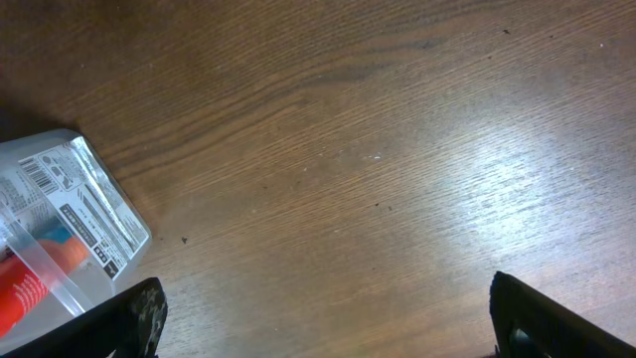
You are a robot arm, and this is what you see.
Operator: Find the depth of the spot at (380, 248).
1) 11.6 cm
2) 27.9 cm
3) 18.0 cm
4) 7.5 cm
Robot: 2)
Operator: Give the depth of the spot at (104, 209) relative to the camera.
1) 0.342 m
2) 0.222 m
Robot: 2)
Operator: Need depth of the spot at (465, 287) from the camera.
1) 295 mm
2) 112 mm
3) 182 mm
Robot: 1)
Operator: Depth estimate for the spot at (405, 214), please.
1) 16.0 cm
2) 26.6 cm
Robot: 2)
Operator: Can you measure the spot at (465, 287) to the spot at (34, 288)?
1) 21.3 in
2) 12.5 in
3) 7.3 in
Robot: 2)
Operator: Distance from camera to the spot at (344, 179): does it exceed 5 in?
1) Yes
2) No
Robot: 1)
